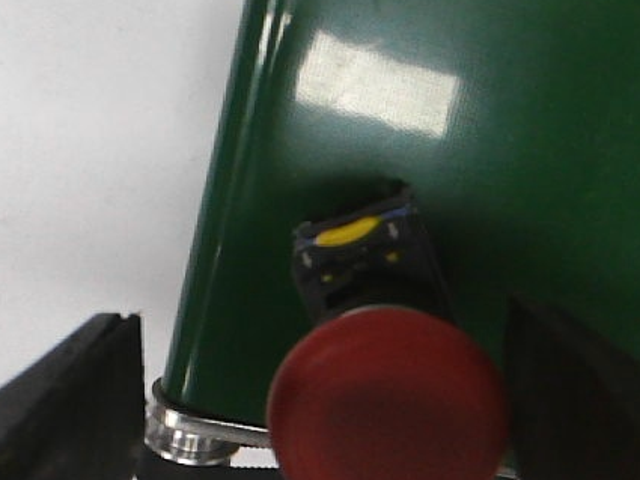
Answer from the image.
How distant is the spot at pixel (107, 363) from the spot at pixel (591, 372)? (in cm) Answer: 6.7 cm
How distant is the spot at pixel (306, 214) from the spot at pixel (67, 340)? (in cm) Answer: 8.8 cm
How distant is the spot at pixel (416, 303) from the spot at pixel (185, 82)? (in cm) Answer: 12.8 cm
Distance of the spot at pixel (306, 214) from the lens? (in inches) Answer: 7.4 in
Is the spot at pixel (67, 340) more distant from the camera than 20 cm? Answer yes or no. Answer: no
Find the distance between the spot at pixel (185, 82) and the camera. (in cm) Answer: 24.4 cm
